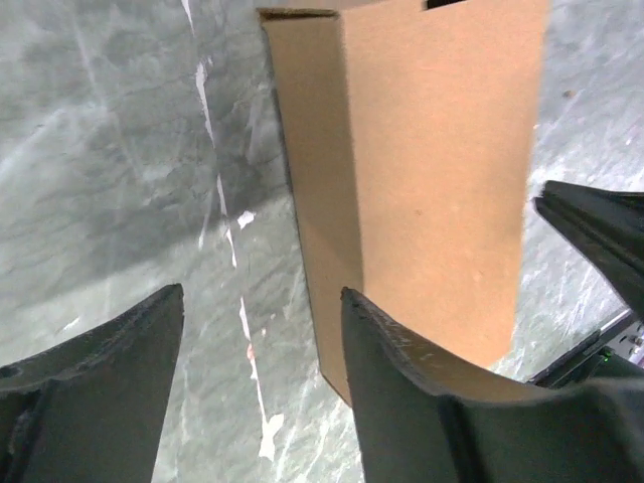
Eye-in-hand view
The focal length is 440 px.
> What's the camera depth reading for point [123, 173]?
14.6 centimetres
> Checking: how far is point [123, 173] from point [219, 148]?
3.7 centimetres
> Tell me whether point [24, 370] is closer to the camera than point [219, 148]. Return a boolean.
True
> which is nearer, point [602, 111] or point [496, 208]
Point [496, 208]
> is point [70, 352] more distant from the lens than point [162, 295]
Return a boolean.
False
